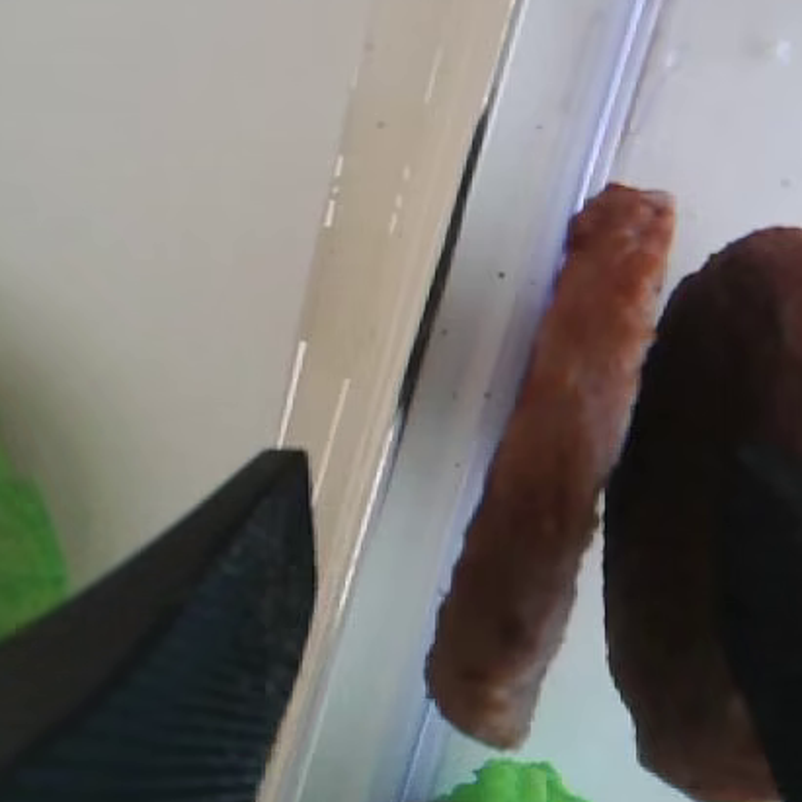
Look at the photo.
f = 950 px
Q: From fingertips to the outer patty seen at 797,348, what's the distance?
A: ~1.7 in
